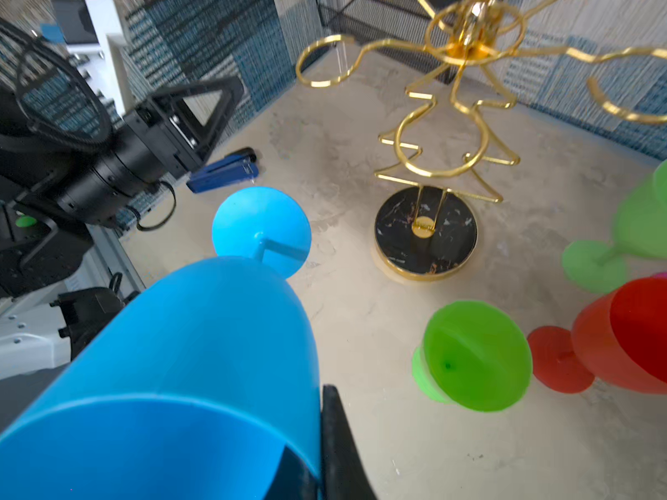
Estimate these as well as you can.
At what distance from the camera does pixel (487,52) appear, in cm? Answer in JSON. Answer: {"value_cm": 20.6}
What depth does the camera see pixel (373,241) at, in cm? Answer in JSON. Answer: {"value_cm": 47.8}
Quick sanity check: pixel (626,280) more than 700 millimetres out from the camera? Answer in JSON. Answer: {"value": false}
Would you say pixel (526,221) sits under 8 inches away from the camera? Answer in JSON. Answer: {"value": false}
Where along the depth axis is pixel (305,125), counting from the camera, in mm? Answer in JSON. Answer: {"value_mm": 617}
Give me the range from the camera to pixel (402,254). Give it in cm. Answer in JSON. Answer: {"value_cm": 44.0}
